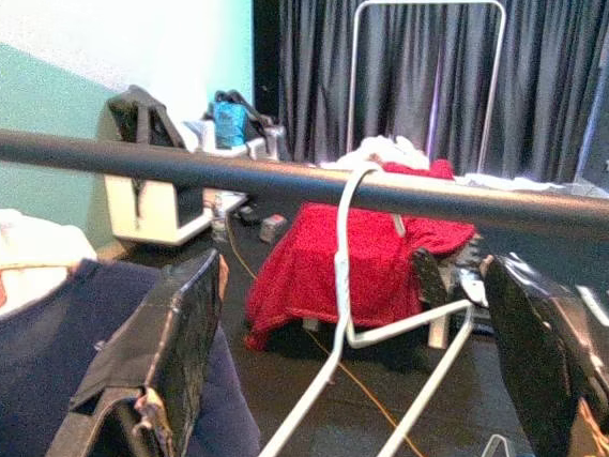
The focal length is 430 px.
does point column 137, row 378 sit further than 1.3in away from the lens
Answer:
yes
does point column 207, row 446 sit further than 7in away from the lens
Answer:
yes
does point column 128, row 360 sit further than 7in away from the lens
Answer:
no
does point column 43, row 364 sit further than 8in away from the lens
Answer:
yes
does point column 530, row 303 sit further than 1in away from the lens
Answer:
yes
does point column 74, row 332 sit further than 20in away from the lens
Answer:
no
